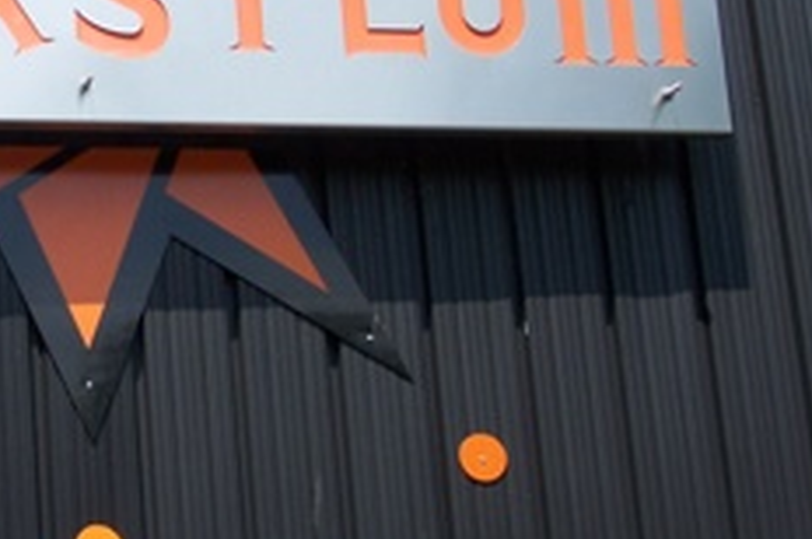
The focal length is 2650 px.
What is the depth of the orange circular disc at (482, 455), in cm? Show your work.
Edges: (482, 431), (482, 486)
Physical span ≈ 15.2 cm
Apparent span = 486 − 431 = 55 px
Distance from the camera = focal length × physical span / apparent span = 2650 × 15.2 / 55 = 732.4 cm
